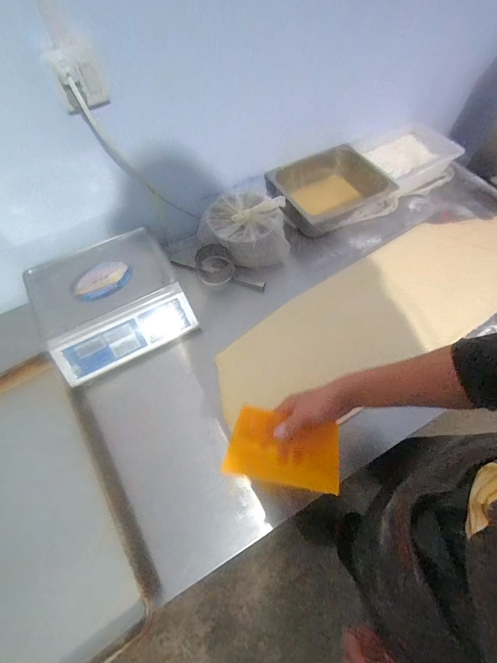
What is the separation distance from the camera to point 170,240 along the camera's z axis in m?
0.894

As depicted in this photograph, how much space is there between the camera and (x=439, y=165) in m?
0.991

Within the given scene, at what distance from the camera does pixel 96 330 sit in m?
0.692

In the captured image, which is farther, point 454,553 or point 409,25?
point 409,25

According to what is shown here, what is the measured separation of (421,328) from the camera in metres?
0.879

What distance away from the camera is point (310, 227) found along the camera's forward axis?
89.3 centimetres

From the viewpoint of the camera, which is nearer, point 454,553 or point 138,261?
point 454,553

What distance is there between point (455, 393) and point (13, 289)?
1034 millimetres

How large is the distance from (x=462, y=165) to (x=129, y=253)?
3.708 ft

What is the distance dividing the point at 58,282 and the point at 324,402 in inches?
28.67

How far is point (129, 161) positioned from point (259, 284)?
0.433 meters

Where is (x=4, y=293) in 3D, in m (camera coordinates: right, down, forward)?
(-0.668, -0.103, 0.814)

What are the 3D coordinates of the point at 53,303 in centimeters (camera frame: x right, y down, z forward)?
(-50.4, -7.2, 76.9)

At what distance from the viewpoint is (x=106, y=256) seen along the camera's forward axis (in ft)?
2.597

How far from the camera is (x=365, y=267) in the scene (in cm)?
87.4

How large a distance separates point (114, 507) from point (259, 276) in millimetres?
671

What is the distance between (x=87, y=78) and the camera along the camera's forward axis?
557mm

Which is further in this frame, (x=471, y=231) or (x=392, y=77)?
(x=471, y=231)

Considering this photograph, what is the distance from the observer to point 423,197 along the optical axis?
3.270ft

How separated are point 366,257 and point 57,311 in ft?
2.823

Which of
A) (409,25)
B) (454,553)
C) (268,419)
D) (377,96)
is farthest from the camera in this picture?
(377,96)

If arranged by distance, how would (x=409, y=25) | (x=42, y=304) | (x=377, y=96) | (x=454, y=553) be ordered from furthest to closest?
(x=377, y=96) > (x=42, y=304) > (x=409, y=25) > (x=454, y=553)

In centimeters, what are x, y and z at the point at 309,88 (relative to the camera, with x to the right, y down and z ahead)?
(16.8, -67.4, 82.3)
